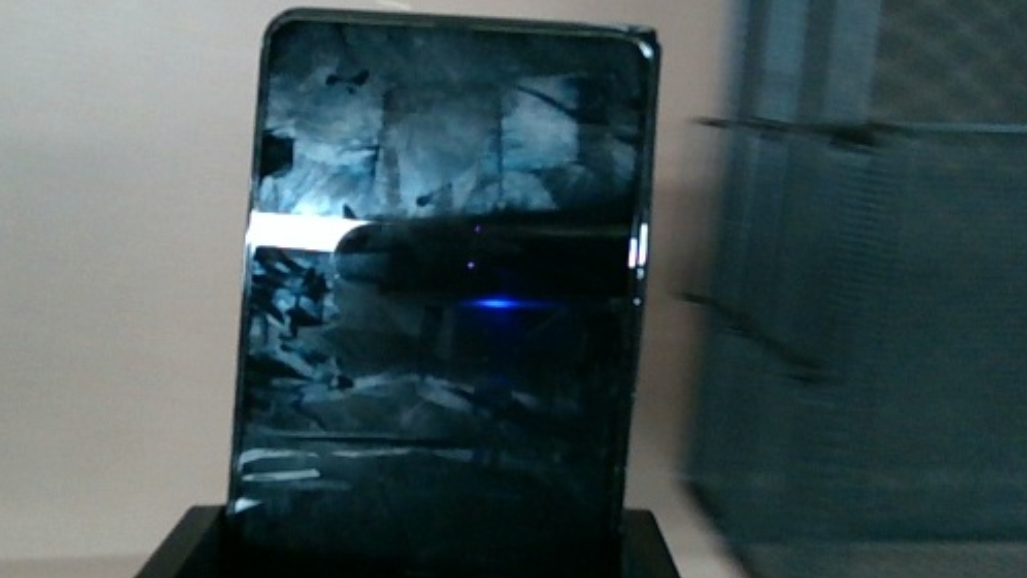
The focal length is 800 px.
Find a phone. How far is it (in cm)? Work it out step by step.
Pixel: (454, 170)
Endpoints: (237, 372), (632, 398)
Span in the image = sqrt((632 - 237)^2 + (398 - 372)^2) = 396 px
Actual span: about 6.9 cm
Distance from the camera = focal length * actual span / span in the image = 800 * 6.9 / 396 = 13.9 cm
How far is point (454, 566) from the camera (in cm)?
13.9
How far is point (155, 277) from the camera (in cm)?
38.5
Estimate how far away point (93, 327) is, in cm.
38.7
